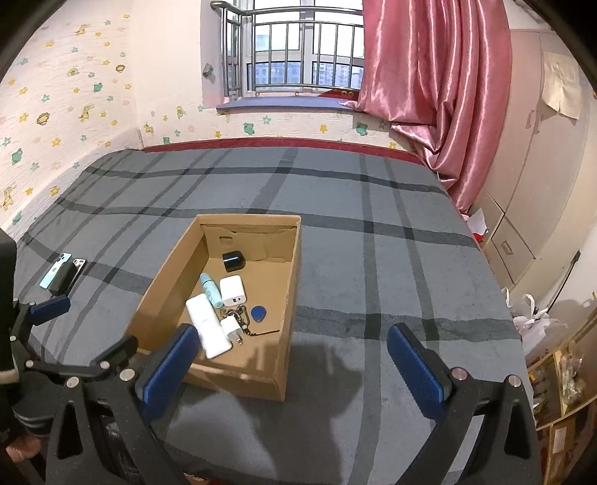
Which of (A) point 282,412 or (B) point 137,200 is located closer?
(A) point 282,412

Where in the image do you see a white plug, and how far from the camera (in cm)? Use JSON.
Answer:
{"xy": [231, 328], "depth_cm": 34.4}

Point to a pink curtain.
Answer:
[429,75]

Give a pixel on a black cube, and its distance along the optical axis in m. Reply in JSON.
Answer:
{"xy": [233, 261], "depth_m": 0.451}

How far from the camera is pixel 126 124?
1.21m

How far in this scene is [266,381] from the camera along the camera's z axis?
0.676 ft

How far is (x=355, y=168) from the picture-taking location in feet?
2.73

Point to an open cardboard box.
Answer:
(291, 291)

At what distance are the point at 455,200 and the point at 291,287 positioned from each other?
139.7cm

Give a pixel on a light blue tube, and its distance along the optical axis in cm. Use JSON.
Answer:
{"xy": [211, 290], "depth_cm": 40.5}

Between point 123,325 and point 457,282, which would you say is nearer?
point 123,325

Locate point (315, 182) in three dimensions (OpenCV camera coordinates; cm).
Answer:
(7.2, -26.2, 75.3)

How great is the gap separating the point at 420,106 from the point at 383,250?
1.05m

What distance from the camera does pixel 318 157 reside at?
35.16 inches

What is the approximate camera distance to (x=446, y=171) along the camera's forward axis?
1.03 meters

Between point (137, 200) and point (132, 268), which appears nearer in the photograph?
point (132, 268)

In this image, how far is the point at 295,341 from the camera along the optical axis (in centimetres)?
35.8

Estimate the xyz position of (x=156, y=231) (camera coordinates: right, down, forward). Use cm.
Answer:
(-39.9, -8.0, 58.0)

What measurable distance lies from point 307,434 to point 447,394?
0.888 ft

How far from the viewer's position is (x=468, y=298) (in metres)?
0.39

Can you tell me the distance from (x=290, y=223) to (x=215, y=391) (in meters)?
0.31

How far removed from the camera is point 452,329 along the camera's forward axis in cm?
34.8

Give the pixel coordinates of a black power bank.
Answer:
[63,280]
